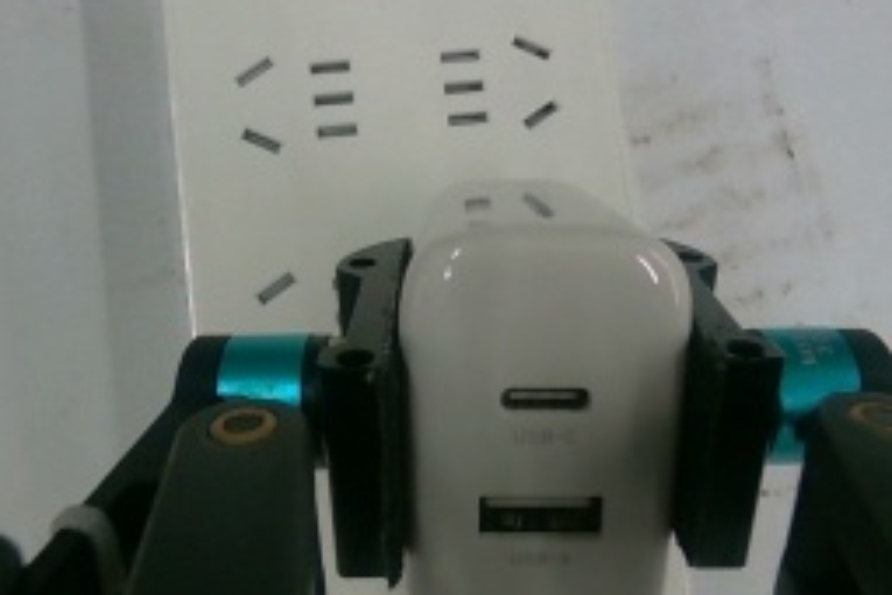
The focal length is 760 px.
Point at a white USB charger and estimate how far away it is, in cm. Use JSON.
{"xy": [540, 435], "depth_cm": 8.9}
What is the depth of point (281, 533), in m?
0.061
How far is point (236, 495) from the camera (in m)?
0.066
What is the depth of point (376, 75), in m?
0.146
